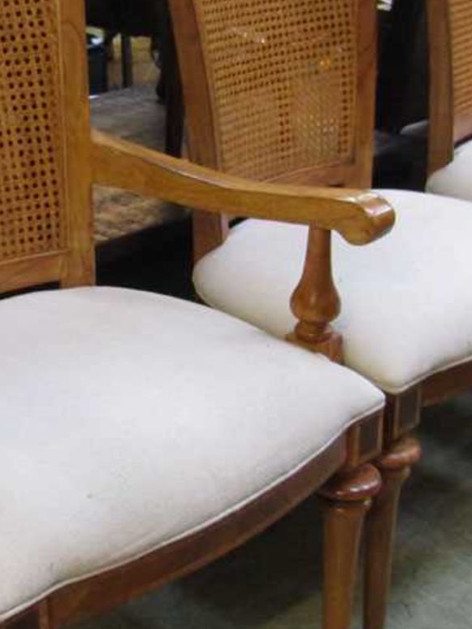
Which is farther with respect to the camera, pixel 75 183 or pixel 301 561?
pixel 301 561

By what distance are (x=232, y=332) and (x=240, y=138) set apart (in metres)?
0.38

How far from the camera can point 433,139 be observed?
69.8 inches

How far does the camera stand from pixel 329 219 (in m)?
1.10

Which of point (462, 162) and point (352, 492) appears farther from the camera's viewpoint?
point (462, 162)

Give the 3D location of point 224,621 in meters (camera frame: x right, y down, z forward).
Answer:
(-0.02, 0.44, 1.48)

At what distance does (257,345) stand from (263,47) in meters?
0.52

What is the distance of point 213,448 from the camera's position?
973mm

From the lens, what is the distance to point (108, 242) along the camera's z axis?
1.60 meters

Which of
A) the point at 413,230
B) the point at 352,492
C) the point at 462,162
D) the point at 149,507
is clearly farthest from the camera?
the point at 462,162

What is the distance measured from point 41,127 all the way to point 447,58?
0.78 meters

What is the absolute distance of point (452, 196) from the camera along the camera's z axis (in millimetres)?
1718

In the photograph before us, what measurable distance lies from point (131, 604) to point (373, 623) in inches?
14.0

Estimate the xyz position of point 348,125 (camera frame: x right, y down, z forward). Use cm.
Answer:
(17, -29, 160)

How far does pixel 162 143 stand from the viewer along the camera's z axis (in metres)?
1.91

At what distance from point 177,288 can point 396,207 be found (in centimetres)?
54

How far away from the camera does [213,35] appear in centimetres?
138

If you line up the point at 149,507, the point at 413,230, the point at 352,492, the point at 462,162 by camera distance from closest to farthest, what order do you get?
the point at 149,507
the point at 352,492
the point at 413,230
the point at 462,162

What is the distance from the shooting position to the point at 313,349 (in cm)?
118

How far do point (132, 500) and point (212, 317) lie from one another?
1.17 ft

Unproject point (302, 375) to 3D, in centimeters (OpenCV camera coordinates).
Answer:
(7, 6, 110)

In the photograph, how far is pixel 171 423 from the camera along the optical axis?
98 cm

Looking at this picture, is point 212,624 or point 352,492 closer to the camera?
point 352,492
